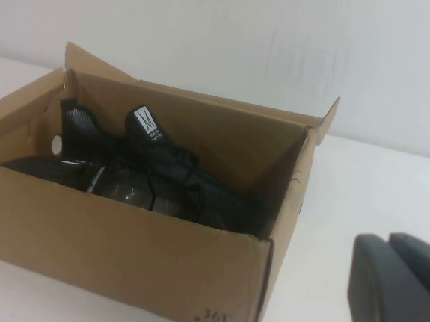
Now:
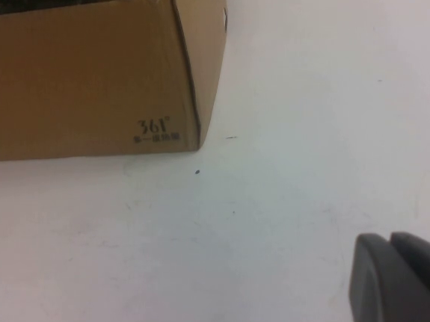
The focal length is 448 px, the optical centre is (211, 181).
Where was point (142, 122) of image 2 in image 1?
[208, 310]
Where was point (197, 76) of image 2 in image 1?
[267, 292]
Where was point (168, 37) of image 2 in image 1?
[258, 268]
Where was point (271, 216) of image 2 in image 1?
out of view
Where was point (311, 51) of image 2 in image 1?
hidden
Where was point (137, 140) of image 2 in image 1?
[197, 319]
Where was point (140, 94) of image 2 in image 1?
[216, 292]
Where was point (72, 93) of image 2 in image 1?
[161, 270]
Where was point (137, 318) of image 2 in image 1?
out of view
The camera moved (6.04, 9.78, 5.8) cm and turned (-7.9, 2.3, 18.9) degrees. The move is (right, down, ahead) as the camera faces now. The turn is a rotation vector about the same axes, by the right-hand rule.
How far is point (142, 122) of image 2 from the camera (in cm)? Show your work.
Same point in image 1: (208, 310)
Lens distortion: small
Without the rotation = (208, 310) rotated by (7.9, -2.3, -18.9) degrees = (221, 243)
Parallax in y = 243 - 122 = 121 px
Pixels from centre = 243 - 181 = 62 px
Depth = (focal length * move down - pixels from centre * move ahead) / parallax = (448 * 9.78 - 62 * 5.8) / 121 = (4381.44 - 359.6) / 121 = 4021.84 / 121 = 33.2 cm
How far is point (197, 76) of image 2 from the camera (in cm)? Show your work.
Same point in image 1: (267, 292)
Lens distortion: small
Without the rotation = (267, 292) rotated by (7.9, -2.3, -18.9) degrees = (270, 208)
Parallax in y = 208 - 76 = 132 px
Pixels from centre = 208 - 181 = 27 px
Depth = (focal length * move down - pixels from centre * move ahead) / parallax = (448 * 9.78 - 27 * 5.8) / 132 = (4381.44 - 156.6) / 132 = 4224.84 / 132 = 32.0 cm
